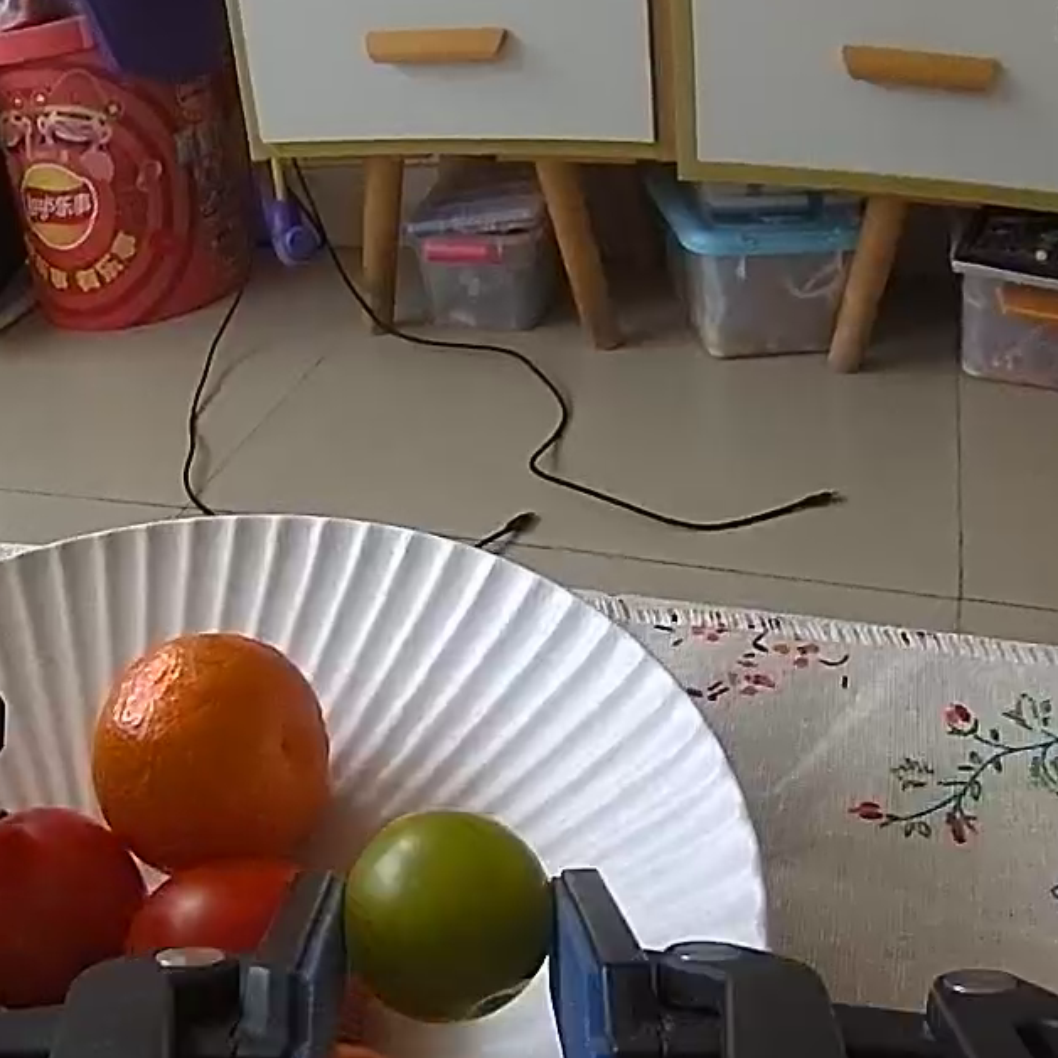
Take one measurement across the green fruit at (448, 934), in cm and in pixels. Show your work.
Real size ≈ 2.2 cm
Edges: (448, 812), (448, 1020)
Apparent size = 1020 - 812 = 208 px
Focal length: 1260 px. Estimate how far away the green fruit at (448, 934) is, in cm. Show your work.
Depth = focal length * real size / apparent size = 1260 * 2.2 / 208 = 13.3 cm
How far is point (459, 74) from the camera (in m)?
0.957
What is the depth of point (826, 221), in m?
0.996
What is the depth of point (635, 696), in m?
0.202
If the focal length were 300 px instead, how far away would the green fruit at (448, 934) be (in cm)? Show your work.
Depth = focal length * real size / apparent size = 300 * 2.2 / 208 = 3.2 cm
